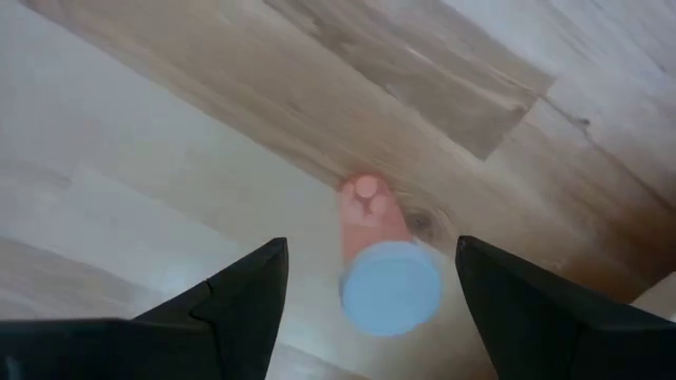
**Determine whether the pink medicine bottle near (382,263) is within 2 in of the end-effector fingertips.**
Yes

